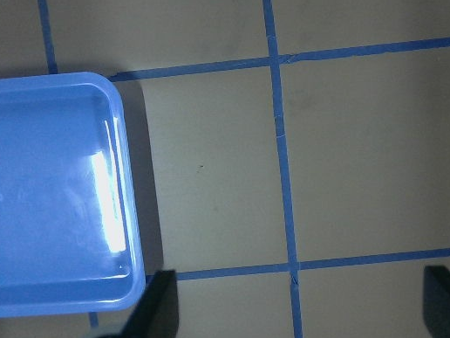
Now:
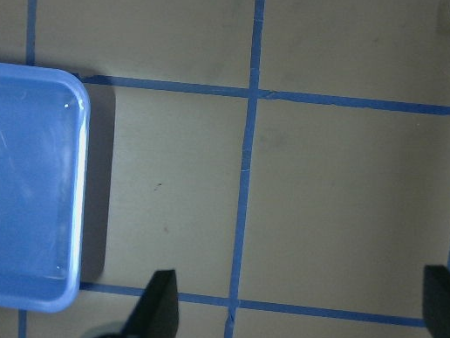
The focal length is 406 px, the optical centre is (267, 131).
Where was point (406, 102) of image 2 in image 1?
[424, 39]
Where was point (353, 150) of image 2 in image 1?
[381, 96]
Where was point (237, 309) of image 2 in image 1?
[299, 272]
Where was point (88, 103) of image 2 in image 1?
[119, 99]
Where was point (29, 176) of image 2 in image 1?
[74, 184]
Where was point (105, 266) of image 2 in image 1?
[164, 256]
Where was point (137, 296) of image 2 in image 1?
[199, 278]
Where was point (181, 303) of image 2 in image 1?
[244, 277]
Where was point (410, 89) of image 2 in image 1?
[425, 26]
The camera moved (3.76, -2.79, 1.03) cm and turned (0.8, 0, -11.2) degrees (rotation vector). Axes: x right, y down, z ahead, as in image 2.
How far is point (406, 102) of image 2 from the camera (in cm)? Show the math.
In image 1: (424, 39)
Lens distortion: small
Corrected for the turn = (424, 39) rotated by (-0.8, 0, 11.2) degrees = (438, 77)
Disparity in x = 438 − 406 = 32 px
Pixels from centre = 438 − 267 = 171 px
Depth = (focal length × move right − pixels from centre × move ahead) / disparity = (406 × 3.76 − 171 × 1.03) / 32 = (1526.56 − 176.13) / 32 = 1350.43 / 32 = 42.2 cm
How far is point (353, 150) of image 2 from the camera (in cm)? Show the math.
In image 1: (381, 96)
Lens distortion: small
Corrected for the turn = (381, 96) rotated by (-0.8, 0, 11.2) degrees = (385, 124)
Disparity in x = 385 − 353 = 32 px
Pixels from centre = 385 − 267 = 118 px
Depth = (focal length × move right − pixels from centre × move ahead) / disparity = (406 × 3.76 − 118 × 1.03) / 32 = (1526.56 − 121.54) / 32 = 1405.02 / 32 = 43.9 cm
